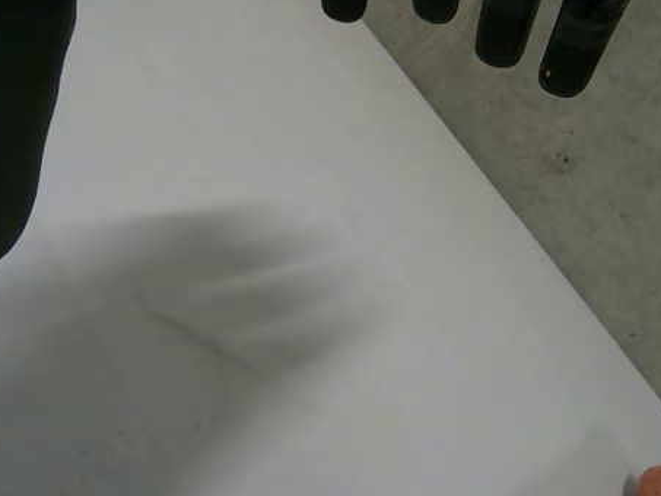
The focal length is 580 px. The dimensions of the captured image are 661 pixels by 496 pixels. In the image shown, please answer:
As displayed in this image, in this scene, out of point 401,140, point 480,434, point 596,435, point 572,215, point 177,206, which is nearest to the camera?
point 177,206

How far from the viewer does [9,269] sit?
0.179 meters

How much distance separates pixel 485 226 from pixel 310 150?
0.754 ft

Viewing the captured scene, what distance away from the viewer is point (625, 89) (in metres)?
0.576

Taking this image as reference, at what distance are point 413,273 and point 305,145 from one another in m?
0.108

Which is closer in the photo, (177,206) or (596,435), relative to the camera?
(177,206)

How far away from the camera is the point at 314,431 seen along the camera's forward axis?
0.750 feet

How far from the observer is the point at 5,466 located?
0.484ft

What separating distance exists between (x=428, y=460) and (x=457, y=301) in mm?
142

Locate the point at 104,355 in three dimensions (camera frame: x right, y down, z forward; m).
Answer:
(-0.073, 0.034, 0.185)

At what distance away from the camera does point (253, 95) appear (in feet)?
1.185

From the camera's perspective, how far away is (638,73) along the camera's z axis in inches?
22.33

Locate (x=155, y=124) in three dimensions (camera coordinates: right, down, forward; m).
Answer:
(-0.085, -0.060, 0.275)

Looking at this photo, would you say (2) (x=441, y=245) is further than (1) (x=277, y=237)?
Yes

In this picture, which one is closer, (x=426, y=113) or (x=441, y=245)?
(x=441, y=245)

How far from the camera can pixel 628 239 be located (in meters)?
0.595

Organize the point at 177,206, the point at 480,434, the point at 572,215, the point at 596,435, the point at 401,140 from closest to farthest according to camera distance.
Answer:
the point at 177,206 < the point at 480,434 < the point at 596,435 < the point at 401,140 < the point at 572,215

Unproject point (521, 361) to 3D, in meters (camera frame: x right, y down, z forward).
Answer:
(0.132, 0.078, 0.403)

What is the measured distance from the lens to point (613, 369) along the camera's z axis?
0.543 metres

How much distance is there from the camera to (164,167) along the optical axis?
26.0 centimetres

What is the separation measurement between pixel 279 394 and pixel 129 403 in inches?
2.51

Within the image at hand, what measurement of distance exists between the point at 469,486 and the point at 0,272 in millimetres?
221

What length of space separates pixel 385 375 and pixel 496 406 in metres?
0.095
